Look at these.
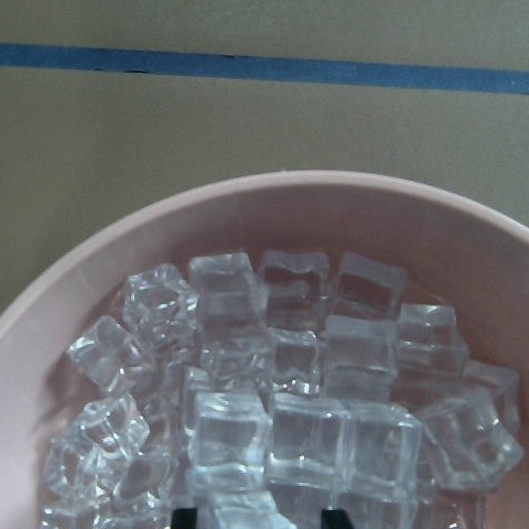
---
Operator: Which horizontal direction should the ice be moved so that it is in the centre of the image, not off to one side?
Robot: left
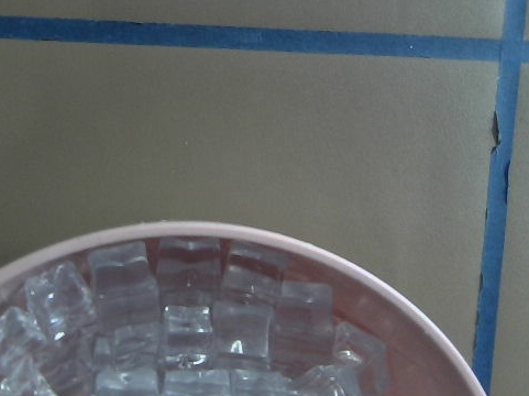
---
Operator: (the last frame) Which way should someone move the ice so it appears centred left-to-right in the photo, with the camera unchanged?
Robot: right
